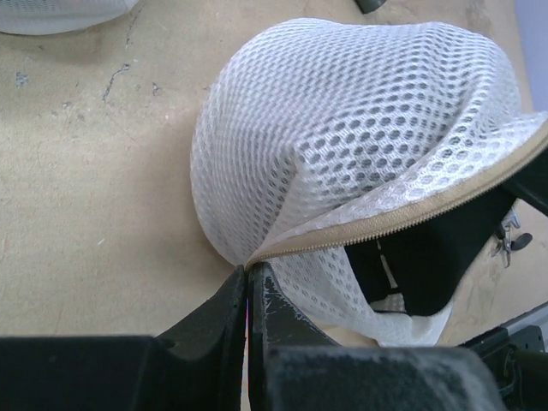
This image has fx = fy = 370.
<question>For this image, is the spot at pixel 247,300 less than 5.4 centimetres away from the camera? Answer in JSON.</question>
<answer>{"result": false}</answer>
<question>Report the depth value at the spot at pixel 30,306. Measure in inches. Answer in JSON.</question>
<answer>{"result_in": 7.0}</answer>
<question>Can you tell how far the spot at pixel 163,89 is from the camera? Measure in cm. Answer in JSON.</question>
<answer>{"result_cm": 23.3}</answer>
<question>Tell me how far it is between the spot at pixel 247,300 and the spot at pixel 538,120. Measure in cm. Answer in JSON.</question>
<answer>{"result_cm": 11.5}</answer>
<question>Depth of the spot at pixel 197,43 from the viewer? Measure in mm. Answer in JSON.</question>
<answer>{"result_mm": 252}</answer>
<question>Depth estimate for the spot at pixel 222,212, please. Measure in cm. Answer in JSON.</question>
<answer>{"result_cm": 18.1}</answer>
